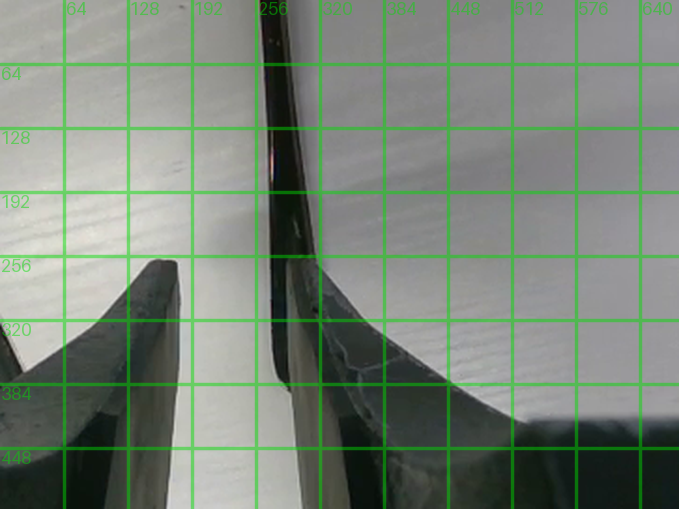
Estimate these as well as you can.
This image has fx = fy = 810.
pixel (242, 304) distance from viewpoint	181 millimeters
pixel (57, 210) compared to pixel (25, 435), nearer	pixel (25, 435)
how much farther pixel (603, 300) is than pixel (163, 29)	26 millimeters
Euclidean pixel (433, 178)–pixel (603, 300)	46 millimeters
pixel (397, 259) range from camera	176 millimeters
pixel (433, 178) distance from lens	169 millimeters
